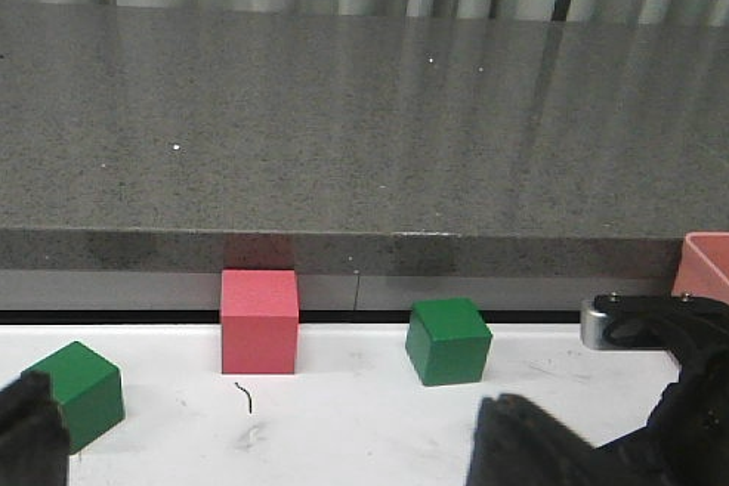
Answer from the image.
Tell me how wide the pink cube near [260, 299] is. Approx. 0.06 m.
Tell me how wide the green cube near [448, 333] is. Approx. 0.07 m.
How far does the pink cube near [260, 299] extend at its longest? Approx. 0.08 m.
